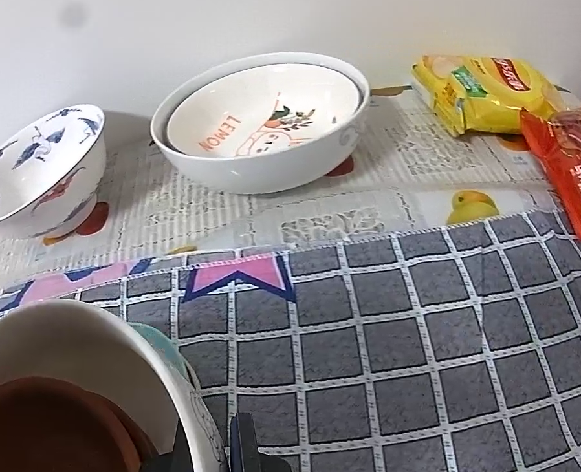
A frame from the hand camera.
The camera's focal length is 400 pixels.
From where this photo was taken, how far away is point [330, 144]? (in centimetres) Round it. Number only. 29
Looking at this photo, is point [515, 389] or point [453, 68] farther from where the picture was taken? point [453, 68]
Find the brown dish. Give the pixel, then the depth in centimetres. [44, 452], 10 centimeters
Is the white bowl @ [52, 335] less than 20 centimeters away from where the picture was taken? Yes
